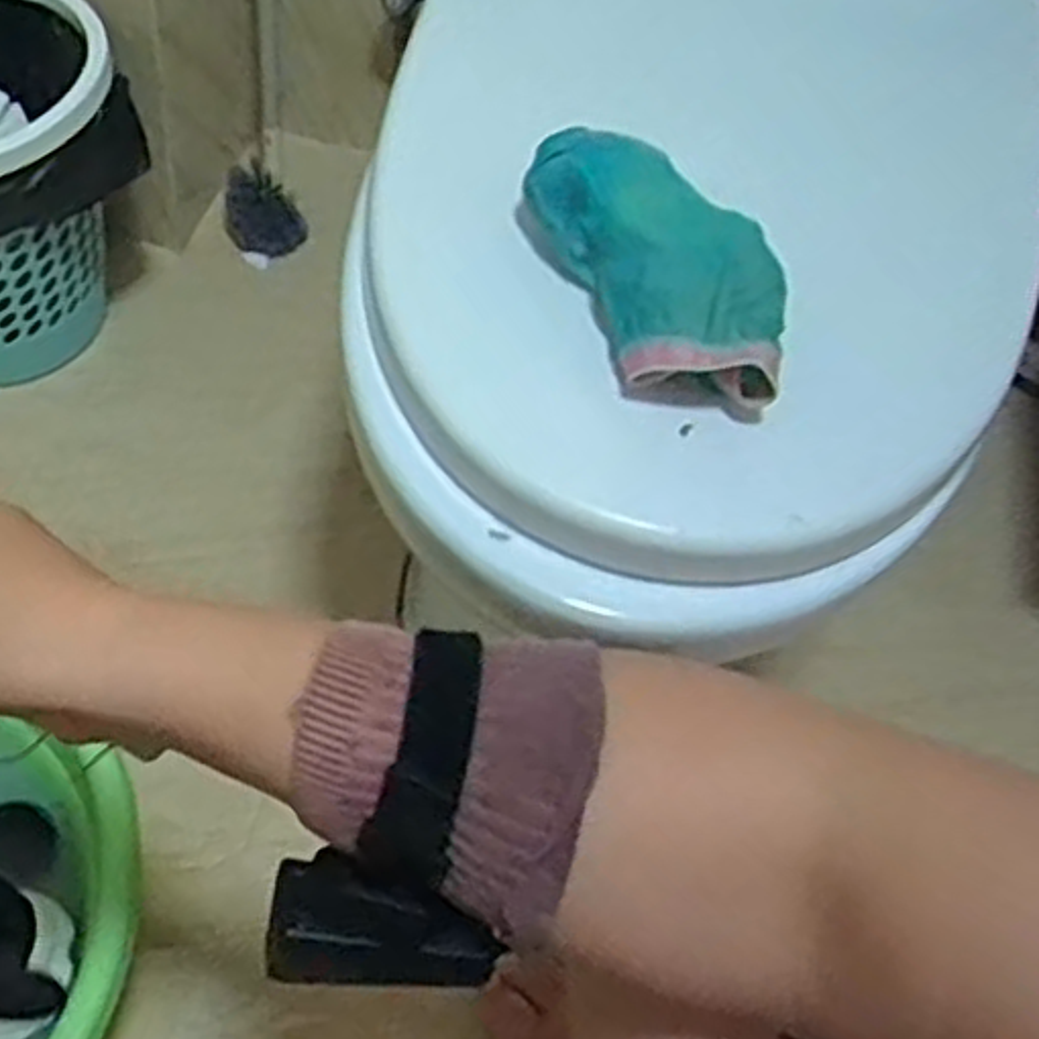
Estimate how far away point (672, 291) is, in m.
0.539
